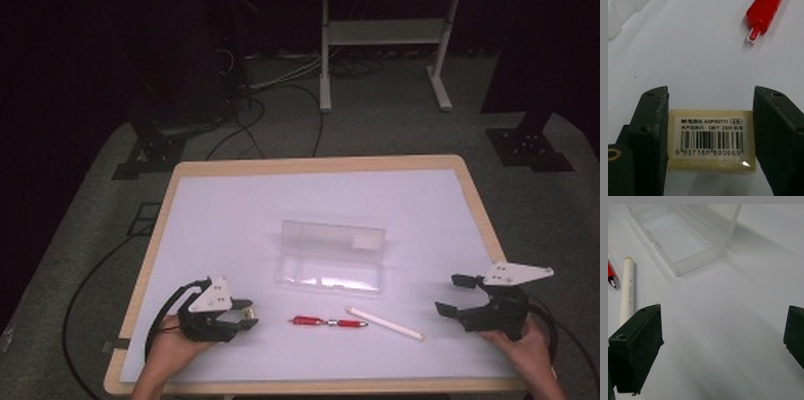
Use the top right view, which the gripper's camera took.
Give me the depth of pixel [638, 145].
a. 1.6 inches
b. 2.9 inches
b.
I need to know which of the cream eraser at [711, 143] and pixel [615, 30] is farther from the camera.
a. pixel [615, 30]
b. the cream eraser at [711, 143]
a.
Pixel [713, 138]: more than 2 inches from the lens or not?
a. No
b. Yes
b.
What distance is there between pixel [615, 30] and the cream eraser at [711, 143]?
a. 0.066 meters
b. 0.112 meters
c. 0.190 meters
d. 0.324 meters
b.
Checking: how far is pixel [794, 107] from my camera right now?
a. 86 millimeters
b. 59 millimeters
a.
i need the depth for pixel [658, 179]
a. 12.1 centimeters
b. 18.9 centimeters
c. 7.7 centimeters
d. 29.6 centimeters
c.
